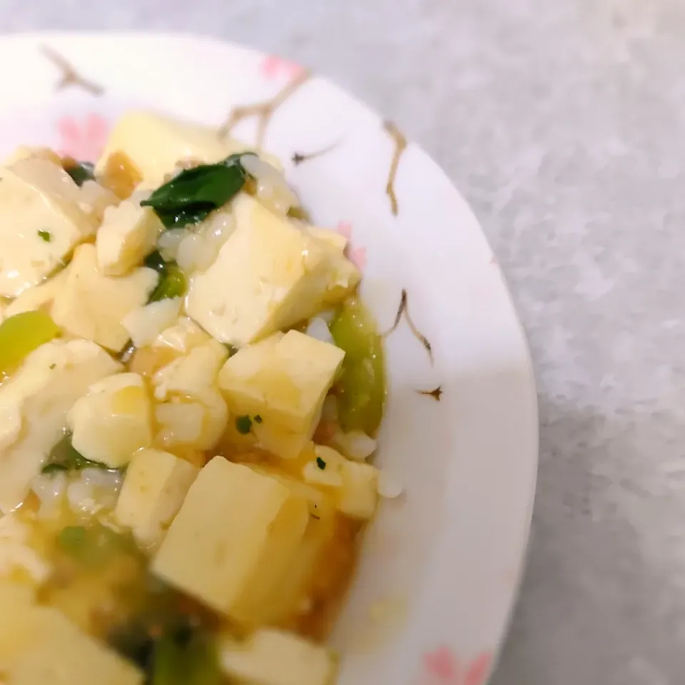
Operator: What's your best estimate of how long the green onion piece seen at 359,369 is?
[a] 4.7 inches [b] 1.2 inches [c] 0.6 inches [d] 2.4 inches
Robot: b
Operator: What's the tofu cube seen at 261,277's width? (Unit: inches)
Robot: 1.2 inches
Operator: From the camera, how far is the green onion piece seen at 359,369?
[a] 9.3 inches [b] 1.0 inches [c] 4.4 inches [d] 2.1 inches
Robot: a
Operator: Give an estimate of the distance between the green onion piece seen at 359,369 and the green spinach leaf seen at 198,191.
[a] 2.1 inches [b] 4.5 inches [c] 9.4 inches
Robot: a
